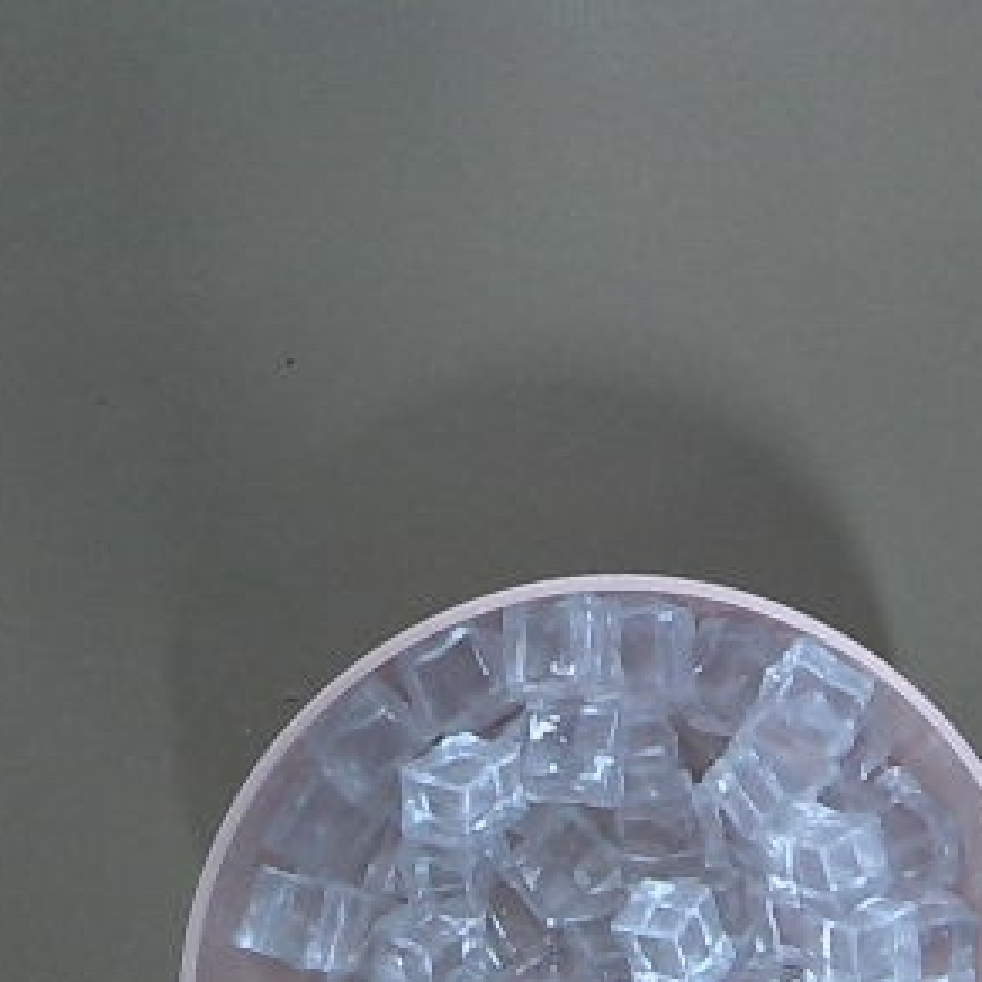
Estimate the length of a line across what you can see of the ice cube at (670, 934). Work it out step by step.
Real size ≈ 2.7 cm
Edges: (615, 934), (723, 934)
Apparent size = 723 − 615 = 108 px
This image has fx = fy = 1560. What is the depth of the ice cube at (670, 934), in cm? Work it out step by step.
Distance = focal length × real size / apparent size = 1560 × 2.7 / 108 = 39.0 cm
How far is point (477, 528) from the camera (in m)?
0.441
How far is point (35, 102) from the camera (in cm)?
43.3
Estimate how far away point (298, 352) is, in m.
0.437
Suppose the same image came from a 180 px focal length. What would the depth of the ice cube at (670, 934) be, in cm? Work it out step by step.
Distance = focal length × real size / apparent size = 180 × 2.7 / 108 = 4.5 cm
